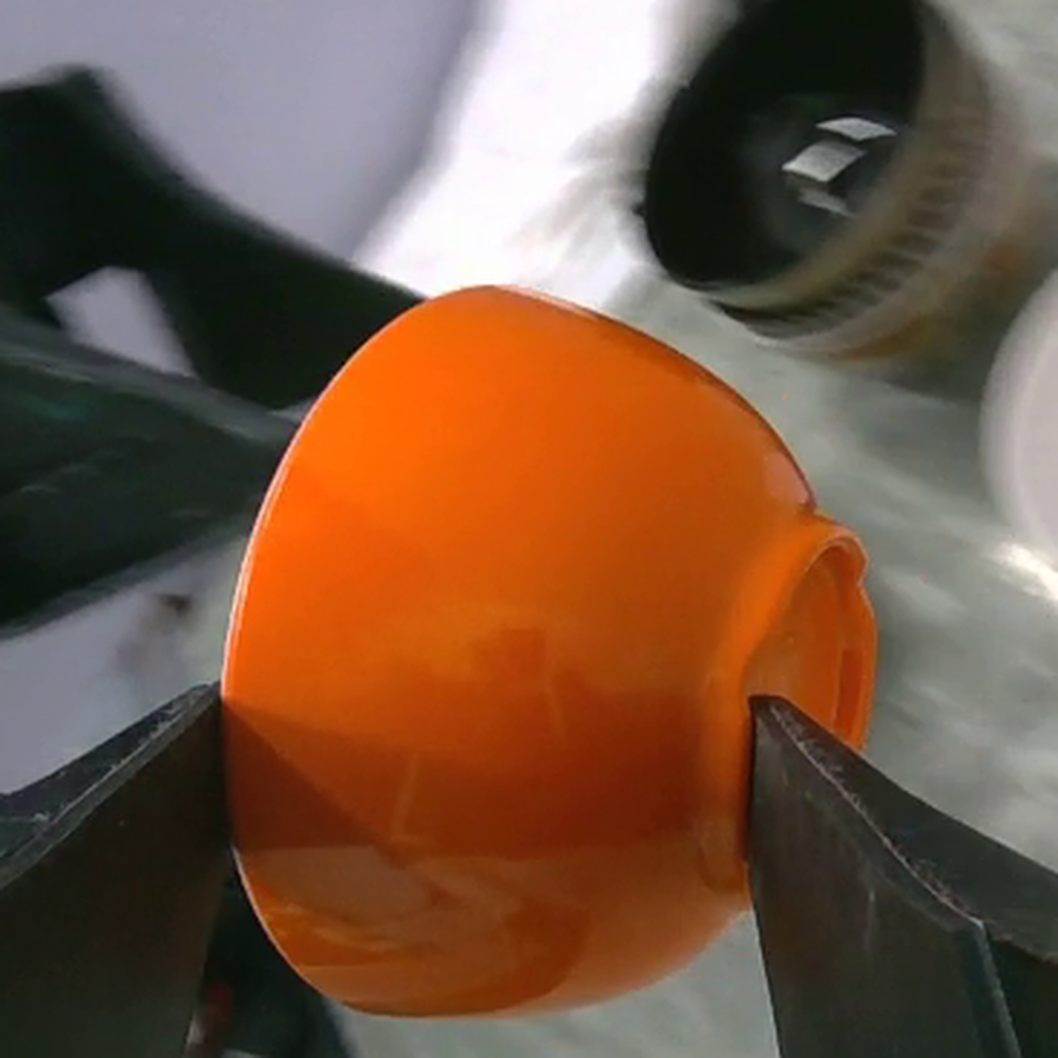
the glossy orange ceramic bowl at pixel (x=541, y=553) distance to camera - 13.6 centimetres
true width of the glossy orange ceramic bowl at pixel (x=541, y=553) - 7.2 centimetres
